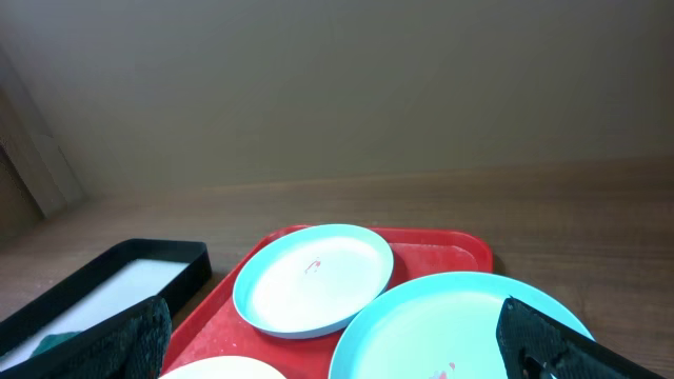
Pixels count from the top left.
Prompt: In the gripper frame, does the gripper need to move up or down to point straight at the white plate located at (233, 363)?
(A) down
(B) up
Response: (A) down

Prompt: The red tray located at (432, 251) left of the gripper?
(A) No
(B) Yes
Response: (A) No

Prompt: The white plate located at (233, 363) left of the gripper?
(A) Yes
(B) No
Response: (A) Yes

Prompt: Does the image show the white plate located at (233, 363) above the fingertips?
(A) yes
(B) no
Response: (B) no

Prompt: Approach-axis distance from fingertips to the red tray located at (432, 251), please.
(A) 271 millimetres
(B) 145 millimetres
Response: (A) 271 millimetres

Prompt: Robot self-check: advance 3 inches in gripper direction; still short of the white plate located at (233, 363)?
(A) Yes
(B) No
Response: (A) Yes

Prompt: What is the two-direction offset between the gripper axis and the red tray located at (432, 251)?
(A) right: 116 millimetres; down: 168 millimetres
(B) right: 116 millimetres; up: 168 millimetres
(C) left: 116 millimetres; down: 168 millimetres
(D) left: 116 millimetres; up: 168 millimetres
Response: (A) right: 116 millimetres; down: 168 millimetres

